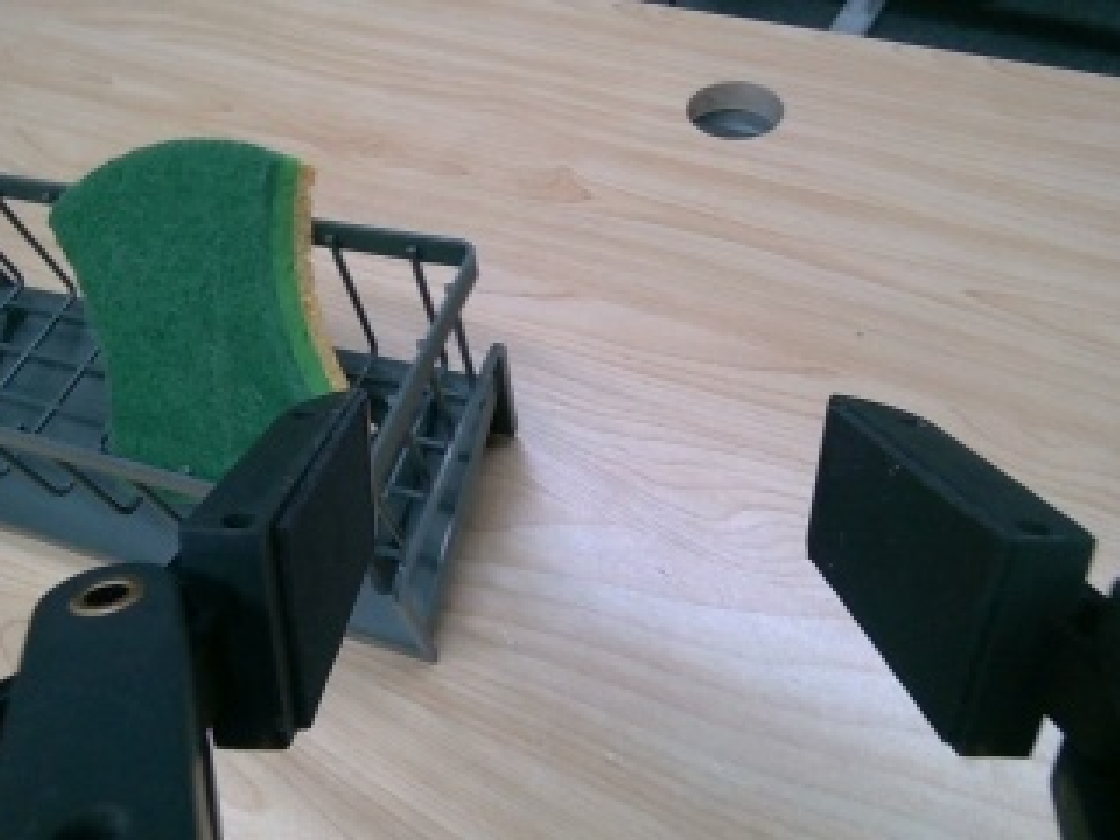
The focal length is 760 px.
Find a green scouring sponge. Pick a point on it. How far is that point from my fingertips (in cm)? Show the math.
Where the fingertips would meet: at (591, 464), depth ≈ 11.2 cm
Green scouring sponge: at (180, 222), depth ≈ 20.7 cm
Ahead = object depth - fingertip depth = 20.7 - 11.2 = 9.5 cm
Right of the fingertips ≈ -10.5 cm
Down from the fingertips ≈ -6.0 cm
Straight-line distance = sqrt(ahead^2 + right^2 + down^2) = sqrt(9.5^2 + (-10.5)^2 + (-6.0)^2) = 15.4 cm
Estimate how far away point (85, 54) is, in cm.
48.9
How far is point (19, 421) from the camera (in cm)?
28.9
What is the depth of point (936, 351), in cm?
30.5
